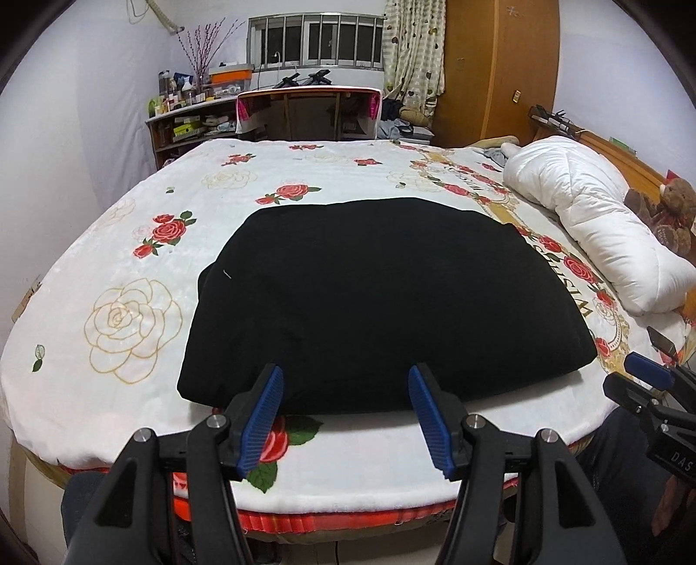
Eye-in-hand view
| which farther the spot at <451, 421> or the spot at <164, 173> | The spot at <164, 173> |
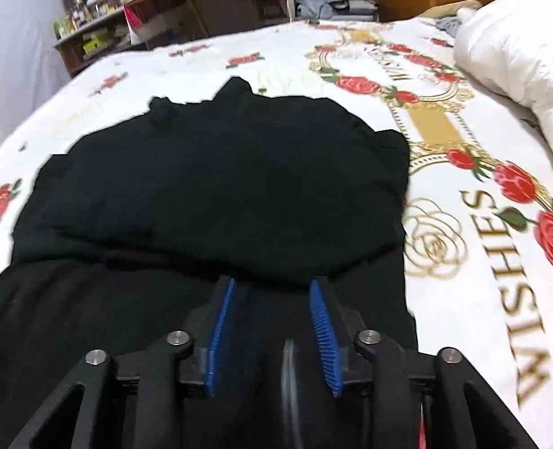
| which farther the spot at <413, 359> or the spot at <415, 110> | The spot at <415, 110> |
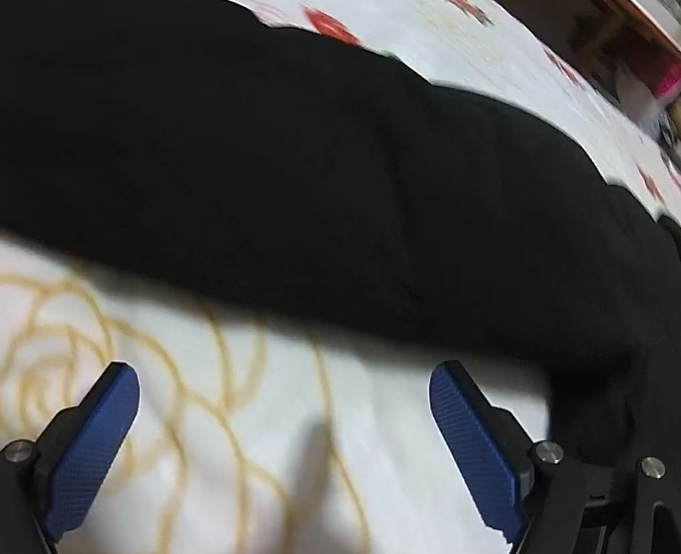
| which farther the spot at <429, 542> or the spot at <73, 137> | The spot at <429, 542> |
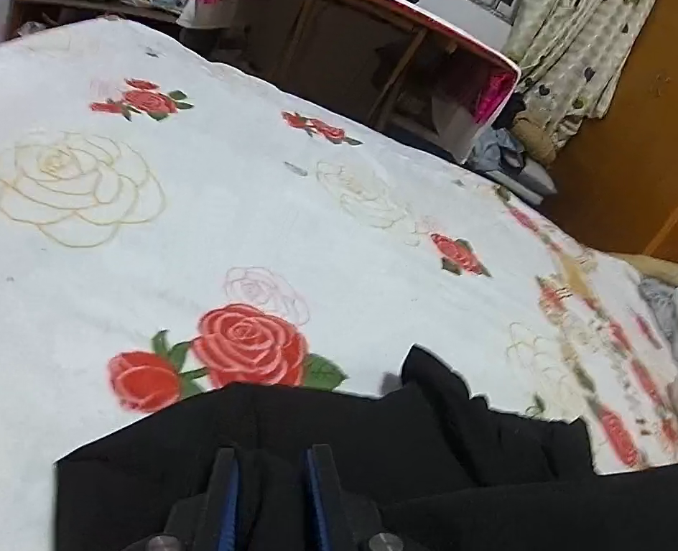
| which farther the spot at <313, 260> or the spot at <307, 34> | The spot at <307, 34> |
